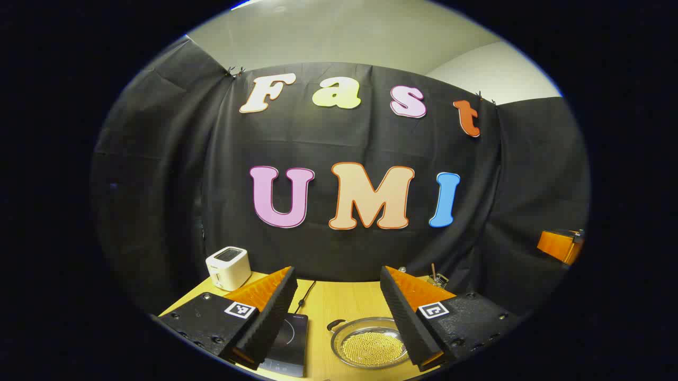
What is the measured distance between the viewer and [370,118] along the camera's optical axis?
669 millimetres

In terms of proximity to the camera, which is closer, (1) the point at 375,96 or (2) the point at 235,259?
(2) the point at 235,259

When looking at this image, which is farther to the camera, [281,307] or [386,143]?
[386,143]

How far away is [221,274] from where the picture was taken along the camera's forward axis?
1.477 ft

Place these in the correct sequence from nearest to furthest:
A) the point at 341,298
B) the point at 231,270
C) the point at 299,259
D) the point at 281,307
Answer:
the point at 281,307 < the point at 231,270 < the point at 341,298 < the point at 299,259

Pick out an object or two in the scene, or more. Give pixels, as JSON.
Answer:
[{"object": "pot", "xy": [371, 347]}]

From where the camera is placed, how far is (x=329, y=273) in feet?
2.265

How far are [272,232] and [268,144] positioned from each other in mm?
436

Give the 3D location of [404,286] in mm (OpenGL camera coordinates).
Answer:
(48, -79, -102)

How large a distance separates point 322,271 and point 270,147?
659mm

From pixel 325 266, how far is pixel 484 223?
80.1 centimetres

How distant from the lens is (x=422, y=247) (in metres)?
0.686

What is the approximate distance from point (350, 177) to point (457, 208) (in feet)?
1.777

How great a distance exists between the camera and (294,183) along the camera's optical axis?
26.16 inches

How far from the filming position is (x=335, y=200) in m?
0.673

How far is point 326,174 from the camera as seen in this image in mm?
668

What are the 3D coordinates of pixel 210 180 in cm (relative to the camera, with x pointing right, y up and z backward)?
(-63.9, 7.1, -65.3)

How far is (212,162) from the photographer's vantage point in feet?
2.141
